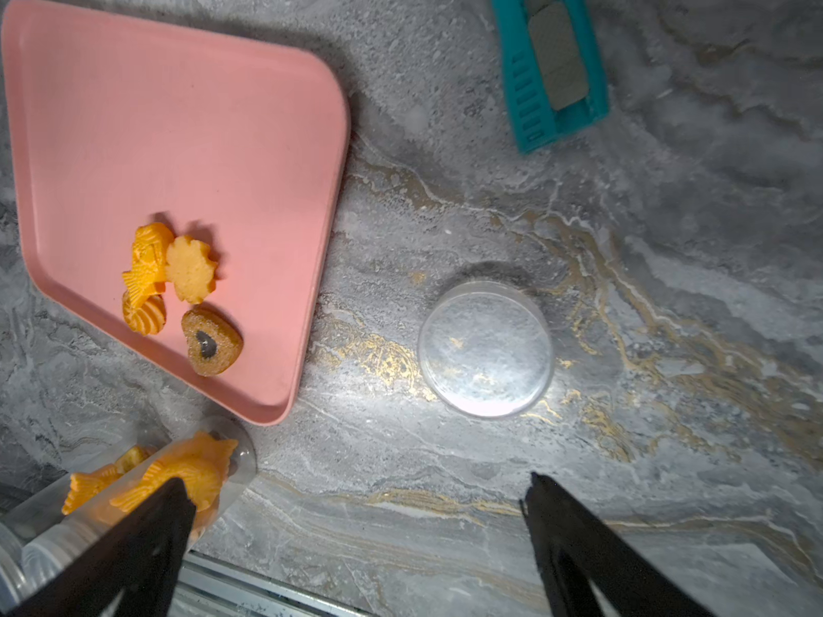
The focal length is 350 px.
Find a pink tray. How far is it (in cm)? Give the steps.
Location: (186, 127)
Endpoints: (124, 343), (186, 28)
Apparent size = √((186 - 124)² + (343 - 28)²) = 321 px
Real size ≈ 22.7 cm
Depth = focal length × real size / apparent size = 350 × 22.7 / 321 = 24.8 cm
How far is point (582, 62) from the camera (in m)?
0.131
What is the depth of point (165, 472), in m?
0.230
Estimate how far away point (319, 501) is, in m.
0.260
